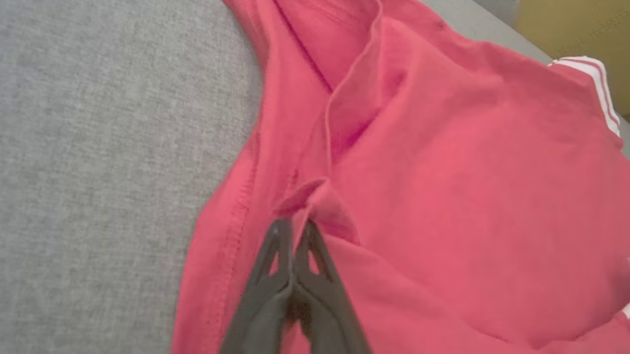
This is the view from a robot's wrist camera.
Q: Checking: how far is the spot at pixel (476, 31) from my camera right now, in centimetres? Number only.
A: 30.8
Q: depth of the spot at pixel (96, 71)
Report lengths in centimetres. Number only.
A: 12.2
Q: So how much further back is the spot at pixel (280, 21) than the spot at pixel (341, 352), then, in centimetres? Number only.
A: 10.2
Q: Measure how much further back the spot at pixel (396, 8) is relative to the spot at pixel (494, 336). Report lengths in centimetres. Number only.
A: 6.0
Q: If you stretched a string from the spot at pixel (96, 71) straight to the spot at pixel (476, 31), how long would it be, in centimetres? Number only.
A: 29.3
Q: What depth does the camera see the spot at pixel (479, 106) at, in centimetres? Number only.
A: 24.1
